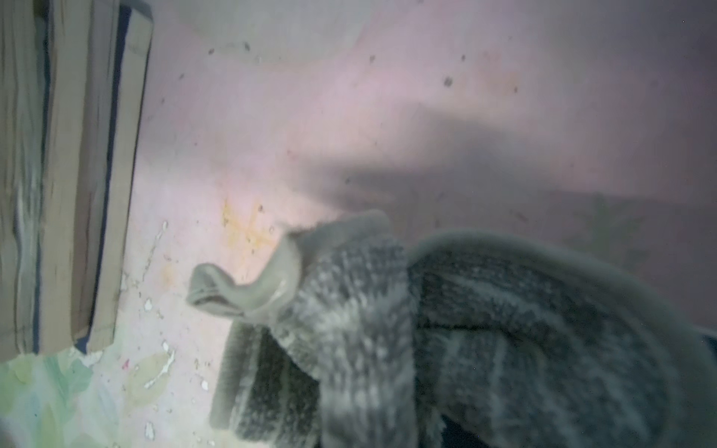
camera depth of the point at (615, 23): 2.9 in.
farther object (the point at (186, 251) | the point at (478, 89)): The point at (186, 251).
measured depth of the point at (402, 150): 3.8 in.
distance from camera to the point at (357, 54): 3.9 in.
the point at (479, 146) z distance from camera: 3.5 in.
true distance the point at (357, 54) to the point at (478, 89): 1.9 in.
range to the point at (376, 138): 3.9 in.
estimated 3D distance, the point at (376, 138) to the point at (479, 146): 1.5 in.
